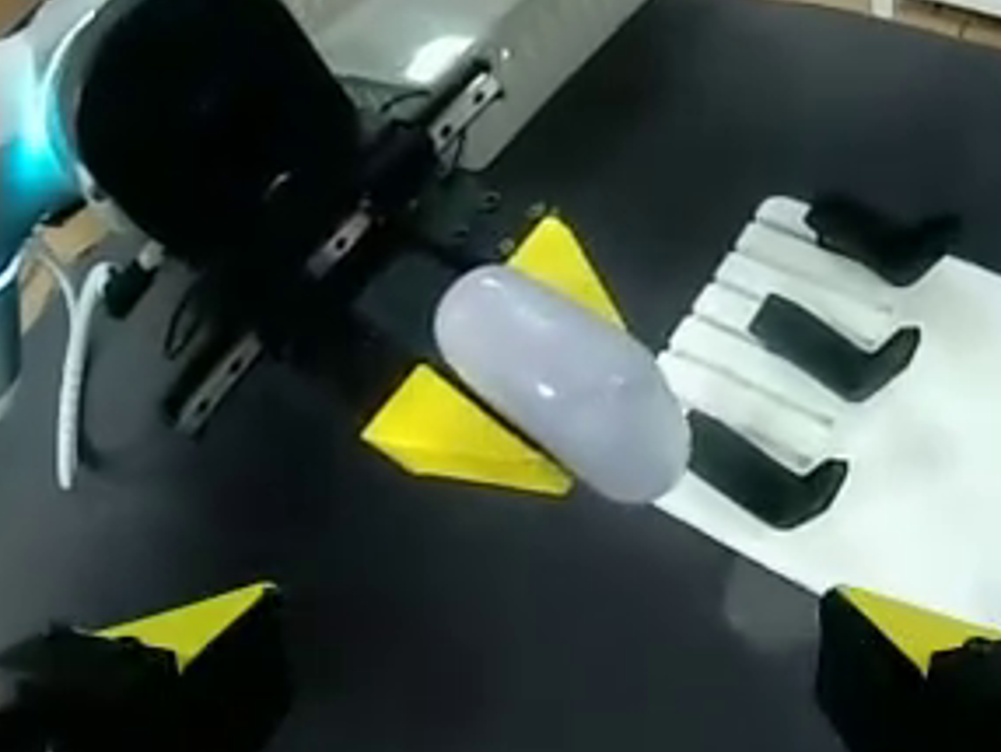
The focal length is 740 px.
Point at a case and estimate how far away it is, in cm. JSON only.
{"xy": [561, 382], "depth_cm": 12.2}
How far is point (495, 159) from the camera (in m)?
0.427
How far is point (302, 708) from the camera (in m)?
0.267
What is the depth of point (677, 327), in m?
0.324
